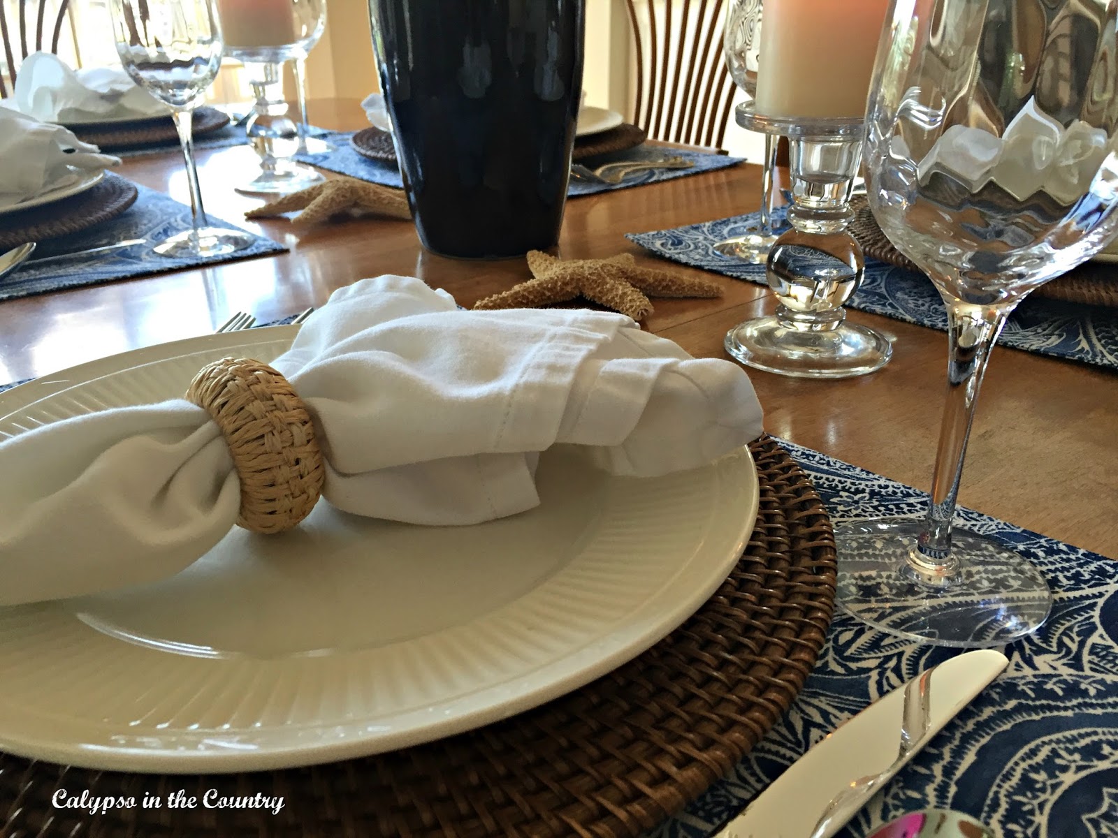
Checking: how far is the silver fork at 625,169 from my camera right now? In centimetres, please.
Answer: roughly 129.1 centimetres
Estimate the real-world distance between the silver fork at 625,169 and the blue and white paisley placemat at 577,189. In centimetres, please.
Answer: roughly 7.7 centimetres
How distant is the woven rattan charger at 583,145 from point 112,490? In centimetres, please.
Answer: roughly 80.0 centimetres
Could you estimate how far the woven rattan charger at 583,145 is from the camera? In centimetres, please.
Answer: roughly 132.2 centimetres
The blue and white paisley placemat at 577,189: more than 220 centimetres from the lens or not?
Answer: no
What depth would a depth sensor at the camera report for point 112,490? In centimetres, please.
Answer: roughly 61.6 centimetres
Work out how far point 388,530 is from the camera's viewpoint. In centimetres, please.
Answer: roughly 66.4 centimetres
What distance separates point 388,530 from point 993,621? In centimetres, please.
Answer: roughly 29.2 centimetres
